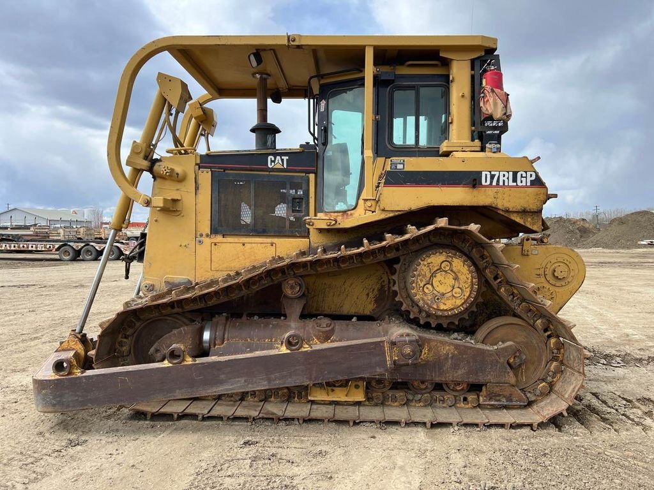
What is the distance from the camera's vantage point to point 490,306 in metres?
3.69

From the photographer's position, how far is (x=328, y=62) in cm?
416

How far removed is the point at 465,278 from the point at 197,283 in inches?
94.8

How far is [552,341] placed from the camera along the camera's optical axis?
3457 millimetres

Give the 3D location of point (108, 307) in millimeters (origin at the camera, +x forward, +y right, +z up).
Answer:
(8664, -4857, -1397)

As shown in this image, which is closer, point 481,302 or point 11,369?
point 481,302

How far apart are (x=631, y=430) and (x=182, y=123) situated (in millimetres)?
5990

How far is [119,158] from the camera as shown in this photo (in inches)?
153

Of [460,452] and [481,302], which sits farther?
[481,302]

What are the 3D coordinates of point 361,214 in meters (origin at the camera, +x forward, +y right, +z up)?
(3.69, 0.33, 0.29)

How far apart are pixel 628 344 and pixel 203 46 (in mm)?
7166

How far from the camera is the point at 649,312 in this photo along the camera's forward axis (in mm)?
8383

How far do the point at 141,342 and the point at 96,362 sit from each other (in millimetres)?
399

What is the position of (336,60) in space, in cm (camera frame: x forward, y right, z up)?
(408, 10, 193)

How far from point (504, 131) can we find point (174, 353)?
142 inches

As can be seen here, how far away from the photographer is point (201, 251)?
3949 mm

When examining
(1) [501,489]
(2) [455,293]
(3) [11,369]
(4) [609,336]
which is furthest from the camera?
(4) [609,336]

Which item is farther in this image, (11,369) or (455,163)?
(11,369)

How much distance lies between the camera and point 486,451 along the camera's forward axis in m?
2.98

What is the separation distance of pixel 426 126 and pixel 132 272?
52.2 ft

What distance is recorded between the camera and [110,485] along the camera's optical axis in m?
2.63

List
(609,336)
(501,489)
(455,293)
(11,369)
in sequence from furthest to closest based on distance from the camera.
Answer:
(609,336) > (11,369) > (455,293) > (501,489)

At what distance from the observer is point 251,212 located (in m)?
4.03
